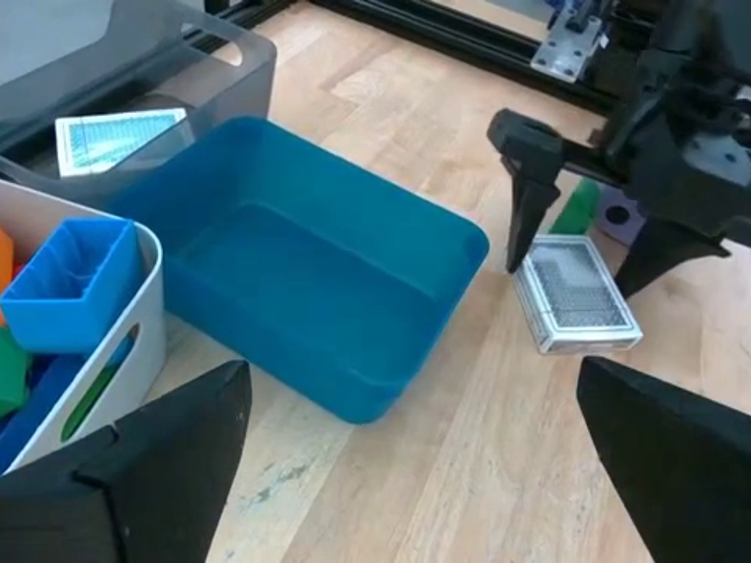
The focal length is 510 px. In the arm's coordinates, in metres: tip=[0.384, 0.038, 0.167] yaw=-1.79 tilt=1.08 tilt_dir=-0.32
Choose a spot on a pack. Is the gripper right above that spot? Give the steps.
Pack: at (579, 297)
Going straight down, the gripper lands: below the image
Error right in the image ≈ 0.165 m
Error up in the image ≈ 0.163 m
Image right, in the arm's axes = (cos(yaw), sin(yaw)) = (cos(-1.79), sin(-1.79)) = (-0.217, -0.976)
Image up, in the arm's axes = (-sin(yaw), cos(yaw)) = (0.976, -0.217)
Move = error right × image right + error up × image up = 0.165 × (-0.217, -0.976) + 0.163 × (0.976, -0.217) = (0.123, -0.196) m
Goal = tip + move = (0.384, 0.038) + (0.123, -0.196) = (0.507, -0.158) m
Distance to move = √(0.123² + (-0.196)²) = 0.231 m
Lined up (within 0.02 m)? 0.231 ≥ 0.02, so no
